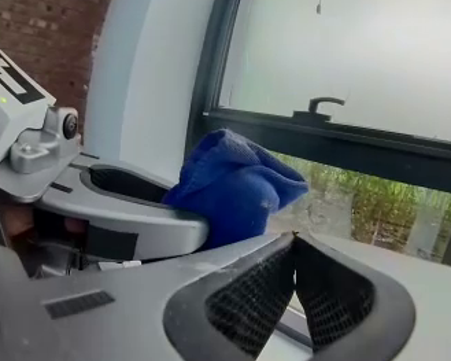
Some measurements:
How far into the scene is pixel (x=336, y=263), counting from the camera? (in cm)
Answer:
About 7.4 cm.
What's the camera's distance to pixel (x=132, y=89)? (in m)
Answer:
About 0.616 m.
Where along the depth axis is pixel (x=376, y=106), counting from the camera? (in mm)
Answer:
378 mm.
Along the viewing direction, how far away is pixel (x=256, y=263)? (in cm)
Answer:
The depth is 8.5 cm.
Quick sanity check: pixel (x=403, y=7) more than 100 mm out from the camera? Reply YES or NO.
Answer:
YES
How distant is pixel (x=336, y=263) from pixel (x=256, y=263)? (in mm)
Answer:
They're about 32 mm apart.
